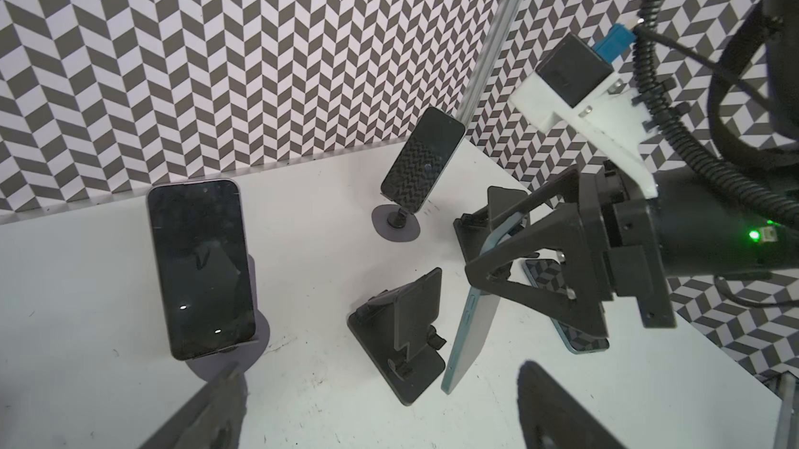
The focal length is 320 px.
- the dark phone located at <203, 269> size along longest axis: 15.0 cm
- the black folding phone stand located at <403, 328> distance to camera: 32.1 cm
- the dark phone located at <203, 269> depth value: 28.8 cm
